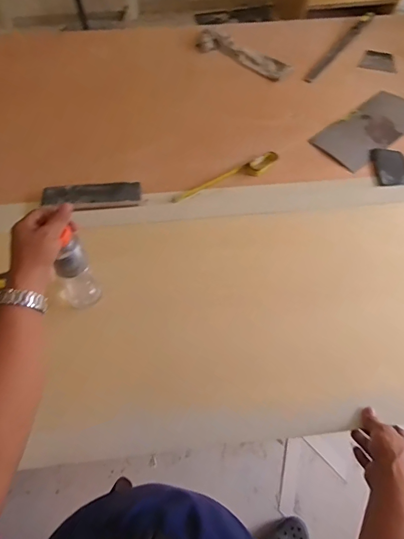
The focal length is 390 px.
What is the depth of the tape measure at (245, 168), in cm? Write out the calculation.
Endpoints: (175, 202), (277, 153)
True span ≈ 26.4 cm
Apparent span = √((277 − 175)² + (202 − 153)²) = 113 px
Distance = focal length × true span / apparent span = 390 × 26.4 / 113 = 91.1 cm
